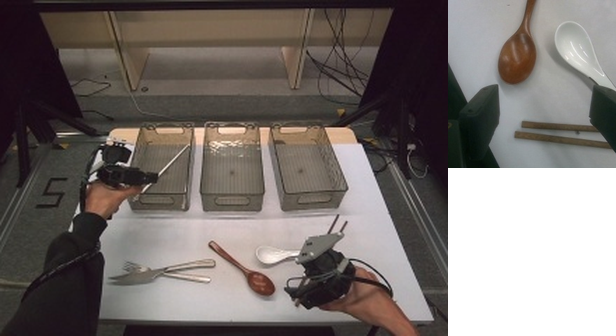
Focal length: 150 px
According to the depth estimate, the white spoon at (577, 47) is 0.175 m from the camera.
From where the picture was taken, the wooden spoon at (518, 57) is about 0.164 m away.
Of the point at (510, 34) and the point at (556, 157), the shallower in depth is the point at (556, 157).
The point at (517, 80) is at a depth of 0.158 m.
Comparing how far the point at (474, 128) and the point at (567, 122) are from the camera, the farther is the point at (567, 122).
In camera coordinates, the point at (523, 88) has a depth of 0.175 m.
